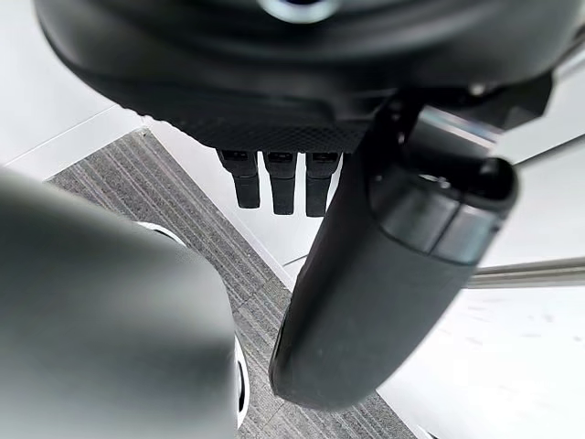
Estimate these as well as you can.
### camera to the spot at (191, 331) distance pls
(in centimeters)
The depth is 8.8 centimeters.

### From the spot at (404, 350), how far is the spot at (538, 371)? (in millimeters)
That's roughly 175 millimeters.

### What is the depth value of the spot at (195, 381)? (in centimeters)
Around 8.3 centimeters.

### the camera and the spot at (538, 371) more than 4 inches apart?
Yes

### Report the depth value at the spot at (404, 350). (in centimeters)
The depth is 6.8 centimeters.

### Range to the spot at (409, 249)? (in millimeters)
The camera is 51 millimeters from the spot at (409, 249).

